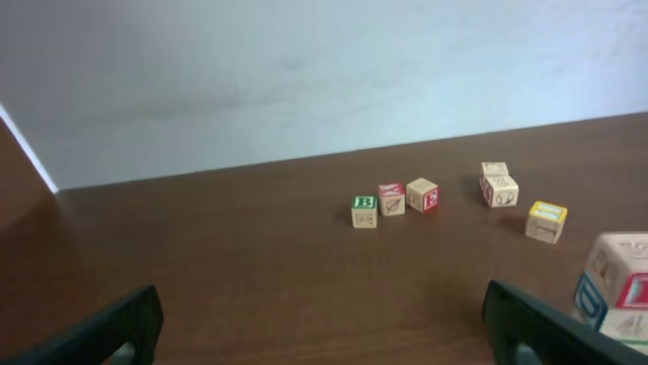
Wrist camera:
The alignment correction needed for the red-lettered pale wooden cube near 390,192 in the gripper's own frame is 8.4cm to the right and 12.7cm down.
